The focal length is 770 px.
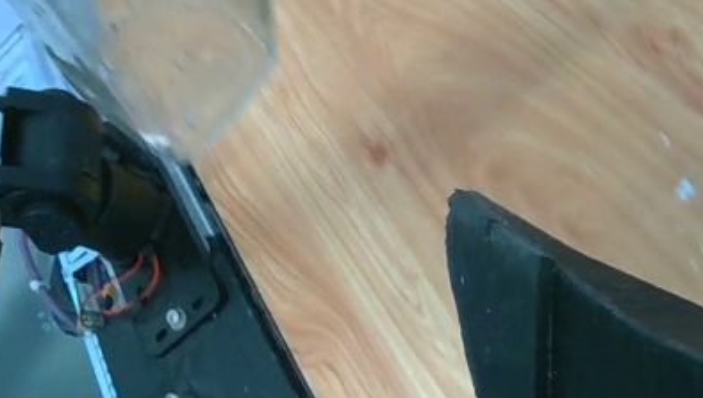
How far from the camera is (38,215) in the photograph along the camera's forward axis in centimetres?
43.4

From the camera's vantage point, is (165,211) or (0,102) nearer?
(0,102)

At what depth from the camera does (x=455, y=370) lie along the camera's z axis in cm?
42.7

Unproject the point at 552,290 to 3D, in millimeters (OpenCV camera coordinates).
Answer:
(25, 11, 104)

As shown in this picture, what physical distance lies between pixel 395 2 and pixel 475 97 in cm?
9.8

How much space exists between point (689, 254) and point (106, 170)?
0.34 meters

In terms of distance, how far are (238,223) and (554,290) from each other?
1.426 ft

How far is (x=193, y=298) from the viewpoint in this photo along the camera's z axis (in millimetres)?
514

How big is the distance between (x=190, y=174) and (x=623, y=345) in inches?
19.84

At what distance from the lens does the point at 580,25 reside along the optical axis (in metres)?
0.45

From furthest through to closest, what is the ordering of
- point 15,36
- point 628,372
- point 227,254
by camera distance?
point 15,36, point 227,254, point 628,372

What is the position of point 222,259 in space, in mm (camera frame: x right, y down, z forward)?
(-89, 40, 520)

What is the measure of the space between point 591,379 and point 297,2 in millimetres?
503

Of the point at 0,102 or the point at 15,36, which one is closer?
the point at 0,102

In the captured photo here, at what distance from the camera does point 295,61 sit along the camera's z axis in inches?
21.53

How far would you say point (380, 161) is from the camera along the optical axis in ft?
1.60

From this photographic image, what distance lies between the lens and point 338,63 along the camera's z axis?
527 millimetres

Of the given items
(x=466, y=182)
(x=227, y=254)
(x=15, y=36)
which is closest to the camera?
(x=466, y=182)

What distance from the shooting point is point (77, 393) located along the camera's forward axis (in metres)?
0.54

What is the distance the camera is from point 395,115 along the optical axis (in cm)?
49.3

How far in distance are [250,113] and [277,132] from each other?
0.03 meters

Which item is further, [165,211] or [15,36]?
[15,36]

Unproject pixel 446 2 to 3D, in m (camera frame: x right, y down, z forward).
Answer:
(0.061, -0.128, 0.499)
